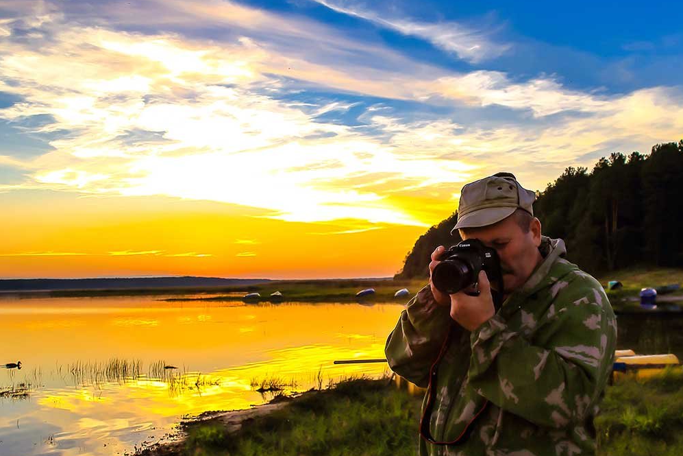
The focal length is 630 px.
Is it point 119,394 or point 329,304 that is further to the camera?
point 329,304

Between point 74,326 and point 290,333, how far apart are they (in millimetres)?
19044

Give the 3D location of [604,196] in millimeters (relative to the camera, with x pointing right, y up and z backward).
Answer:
(27957, 3321, -67491)

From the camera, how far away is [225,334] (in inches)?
1345

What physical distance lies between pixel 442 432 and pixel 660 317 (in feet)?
109

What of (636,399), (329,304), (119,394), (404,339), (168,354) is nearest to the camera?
(404,339)

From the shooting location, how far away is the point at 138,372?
69.4ft

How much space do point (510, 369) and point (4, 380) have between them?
72.7ft

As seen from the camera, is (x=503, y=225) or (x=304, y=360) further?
(x=304, y=360)

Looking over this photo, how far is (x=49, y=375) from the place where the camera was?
21.6 m

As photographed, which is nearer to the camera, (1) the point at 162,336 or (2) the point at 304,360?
(2) the point at 304,360

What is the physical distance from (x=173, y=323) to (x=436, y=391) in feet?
145

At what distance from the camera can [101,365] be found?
2261 cm

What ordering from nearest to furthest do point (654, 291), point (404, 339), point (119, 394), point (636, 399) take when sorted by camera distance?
1. point (404, 339)
2. point (636, 399)
3. point (119, 394)
4. point (654, 291)

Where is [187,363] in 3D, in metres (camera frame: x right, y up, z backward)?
(-5.75, -5.06, -23.31)

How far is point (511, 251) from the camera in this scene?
252 centimetres

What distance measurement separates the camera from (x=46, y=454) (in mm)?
11321

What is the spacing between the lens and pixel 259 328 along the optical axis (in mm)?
37829

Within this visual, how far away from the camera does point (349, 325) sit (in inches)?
1491

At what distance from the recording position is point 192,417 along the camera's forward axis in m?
13.4

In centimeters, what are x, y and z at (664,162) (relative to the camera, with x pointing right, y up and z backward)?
(3311, 664, -6521)

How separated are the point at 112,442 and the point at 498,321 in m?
11.2

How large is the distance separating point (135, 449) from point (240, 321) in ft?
110
